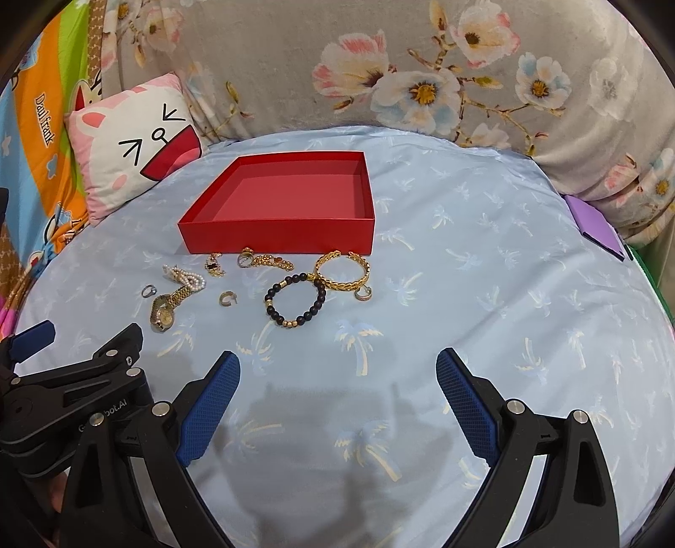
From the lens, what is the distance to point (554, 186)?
505mm

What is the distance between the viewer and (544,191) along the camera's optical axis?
485mm

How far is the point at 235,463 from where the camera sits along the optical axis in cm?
14.9

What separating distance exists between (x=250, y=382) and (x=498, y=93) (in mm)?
738

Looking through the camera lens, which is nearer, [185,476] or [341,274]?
[185,476]

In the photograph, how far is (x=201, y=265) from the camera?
29.7cm

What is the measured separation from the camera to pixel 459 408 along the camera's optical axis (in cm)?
8.6

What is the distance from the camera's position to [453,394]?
9.3cm

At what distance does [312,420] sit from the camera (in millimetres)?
178

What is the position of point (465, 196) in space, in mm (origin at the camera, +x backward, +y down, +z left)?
(-408, -154, -224)

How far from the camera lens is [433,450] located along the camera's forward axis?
6.20 inches

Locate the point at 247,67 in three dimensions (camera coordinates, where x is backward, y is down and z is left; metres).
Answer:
(-0.446, -0.530, 0.224)

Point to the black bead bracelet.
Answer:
(295, 299)

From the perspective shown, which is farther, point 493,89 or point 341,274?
point 493,89

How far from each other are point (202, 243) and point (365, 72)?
0.518 m

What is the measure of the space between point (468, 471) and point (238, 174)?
551 mm

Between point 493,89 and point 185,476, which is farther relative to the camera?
point 493,89

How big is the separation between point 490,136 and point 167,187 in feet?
2.665
